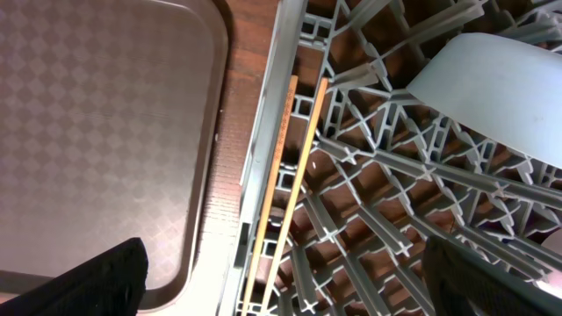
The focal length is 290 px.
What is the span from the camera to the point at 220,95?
0.26m

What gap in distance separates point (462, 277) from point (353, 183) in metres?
0.21

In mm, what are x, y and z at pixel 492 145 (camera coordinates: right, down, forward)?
(200, -10, 263)

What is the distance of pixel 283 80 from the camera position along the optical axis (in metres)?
0.16

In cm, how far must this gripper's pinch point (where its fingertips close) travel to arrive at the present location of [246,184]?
9.1

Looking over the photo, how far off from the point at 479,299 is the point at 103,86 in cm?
29.1

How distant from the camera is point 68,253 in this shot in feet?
0.90

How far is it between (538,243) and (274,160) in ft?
0.89

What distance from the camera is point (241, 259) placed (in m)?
0.18

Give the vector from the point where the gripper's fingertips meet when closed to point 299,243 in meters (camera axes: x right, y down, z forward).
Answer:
(0.021, 0.052, 0.188)

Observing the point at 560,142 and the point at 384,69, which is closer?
the point at 560,142

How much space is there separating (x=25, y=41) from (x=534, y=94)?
0.37 metres

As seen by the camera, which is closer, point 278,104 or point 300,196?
point 278,104

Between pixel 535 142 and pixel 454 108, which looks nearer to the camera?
pixel 535 142

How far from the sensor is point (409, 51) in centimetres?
25.3

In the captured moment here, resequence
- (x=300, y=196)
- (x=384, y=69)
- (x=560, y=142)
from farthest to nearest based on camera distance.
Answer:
(x=300, y=196), (x=384, y=69), (x=560, y=142)

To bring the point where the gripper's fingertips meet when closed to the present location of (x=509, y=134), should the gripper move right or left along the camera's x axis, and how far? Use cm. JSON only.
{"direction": "right", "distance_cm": 12.3}

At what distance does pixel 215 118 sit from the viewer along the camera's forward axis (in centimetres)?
25.9

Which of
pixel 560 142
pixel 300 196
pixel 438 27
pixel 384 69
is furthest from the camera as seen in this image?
pixel 300 196

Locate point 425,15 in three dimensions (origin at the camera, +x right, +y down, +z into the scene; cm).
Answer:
(13.1, -12.6, 25.2)

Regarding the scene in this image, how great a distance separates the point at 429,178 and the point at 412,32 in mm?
129

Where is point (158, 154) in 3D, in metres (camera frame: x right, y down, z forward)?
(-0.111, -0.002, 0.263)

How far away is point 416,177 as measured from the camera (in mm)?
261

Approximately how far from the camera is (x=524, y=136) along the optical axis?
0.483 ft

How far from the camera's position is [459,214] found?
26.9cm

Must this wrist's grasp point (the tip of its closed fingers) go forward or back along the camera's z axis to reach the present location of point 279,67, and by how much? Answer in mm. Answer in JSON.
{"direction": "forward", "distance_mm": 68}

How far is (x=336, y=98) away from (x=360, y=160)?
0.06 meters
